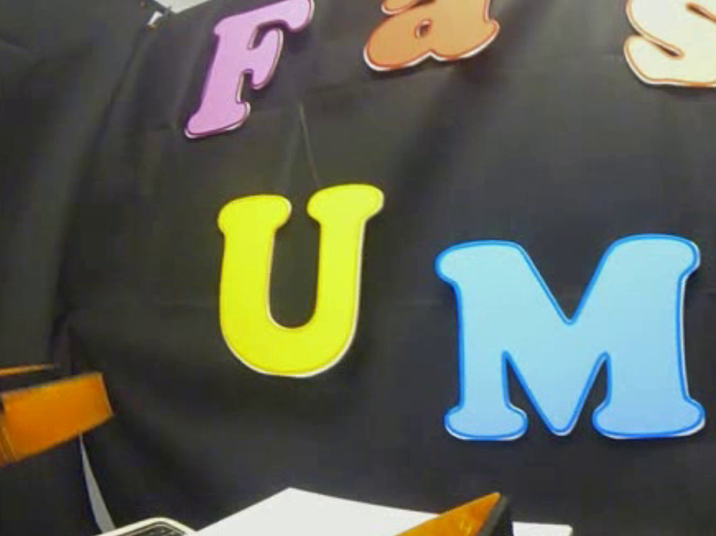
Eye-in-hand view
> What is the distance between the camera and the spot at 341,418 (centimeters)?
73.2 cm.
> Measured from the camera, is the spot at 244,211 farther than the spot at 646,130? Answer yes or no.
Yes.
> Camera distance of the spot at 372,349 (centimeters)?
72.4 cm.
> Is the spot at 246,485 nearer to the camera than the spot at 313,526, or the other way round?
The spot at 313,526.
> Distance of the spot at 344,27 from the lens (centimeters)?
83.0 cm.
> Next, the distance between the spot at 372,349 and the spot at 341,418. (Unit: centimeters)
12.4 cm.
